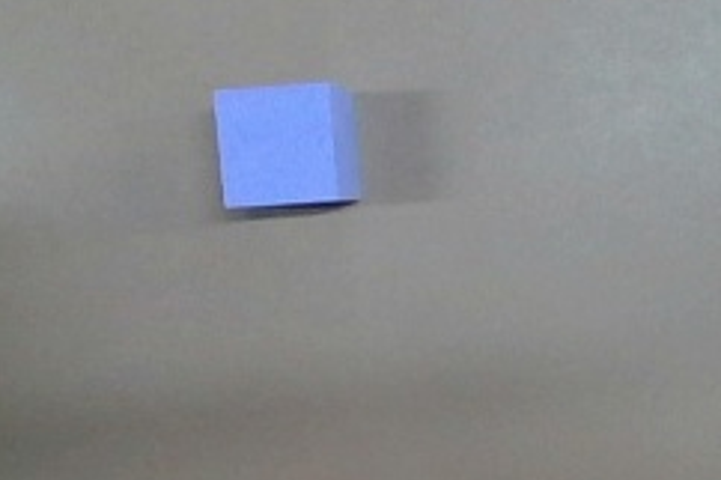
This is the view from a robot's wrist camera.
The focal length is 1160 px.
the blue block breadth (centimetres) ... 7
